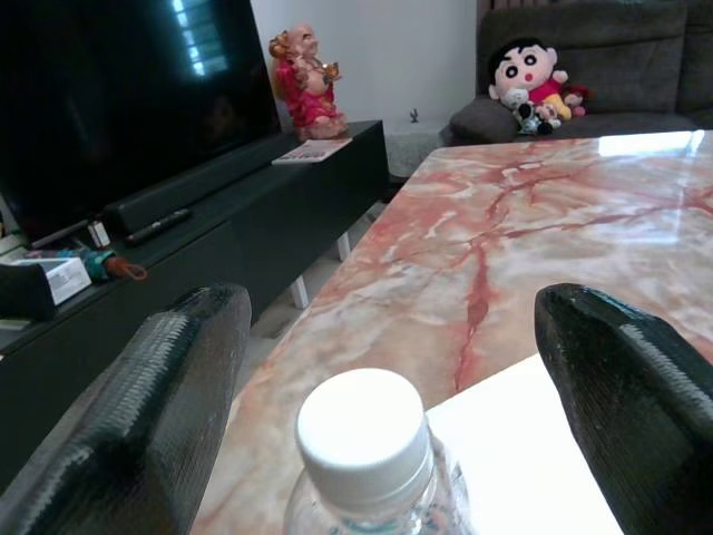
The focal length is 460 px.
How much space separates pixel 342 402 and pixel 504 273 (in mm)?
327

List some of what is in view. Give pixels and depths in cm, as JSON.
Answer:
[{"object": "white cap", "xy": [364, 429], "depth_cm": 9.4}]

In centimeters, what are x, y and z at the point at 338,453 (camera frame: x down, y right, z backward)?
(3.8, -0.4, -9.0)

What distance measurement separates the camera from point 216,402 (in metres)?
0.082

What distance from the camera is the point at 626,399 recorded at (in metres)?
0.069

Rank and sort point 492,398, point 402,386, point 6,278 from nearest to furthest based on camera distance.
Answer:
point 402,386, point 492,398, point 6,278

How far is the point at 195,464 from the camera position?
0.072m

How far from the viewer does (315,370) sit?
329mm

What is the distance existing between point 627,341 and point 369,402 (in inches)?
2.09

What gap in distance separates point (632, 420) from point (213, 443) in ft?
0.229

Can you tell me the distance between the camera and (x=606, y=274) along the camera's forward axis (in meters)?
0.370

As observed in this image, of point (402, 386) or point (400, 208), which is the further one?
point (400, 208)

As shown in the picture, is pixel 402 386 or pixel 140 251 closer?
pixel 402 386

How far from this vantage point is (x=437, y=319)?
0.356m

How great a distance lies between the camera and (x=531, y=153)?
69.8 cm

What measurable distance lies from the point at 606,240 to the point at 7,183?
1104 mm

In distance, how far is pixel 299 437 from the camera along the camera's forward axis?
3.76 inches

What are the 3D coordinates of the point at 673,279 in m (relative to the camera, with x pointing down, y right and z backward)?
(0.013, 0.244, -0.348)
